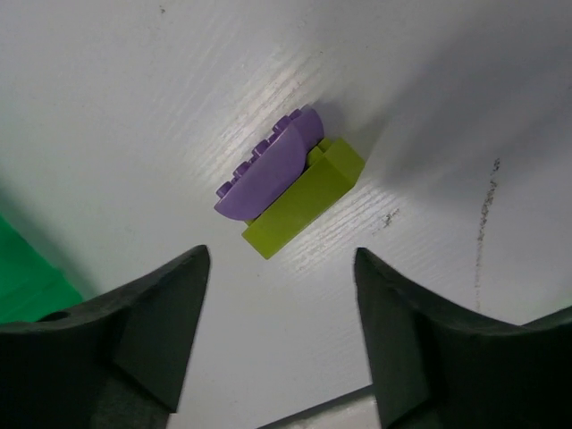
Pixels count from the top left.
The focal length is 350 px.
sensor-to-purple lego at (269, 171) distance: 0.157 m.
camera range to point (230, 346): 0.270 m.
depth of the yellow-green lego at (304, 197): 0.158 m.
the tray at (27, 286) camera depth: 0.278 m.
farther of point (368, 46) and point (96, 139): Point (96, 139).
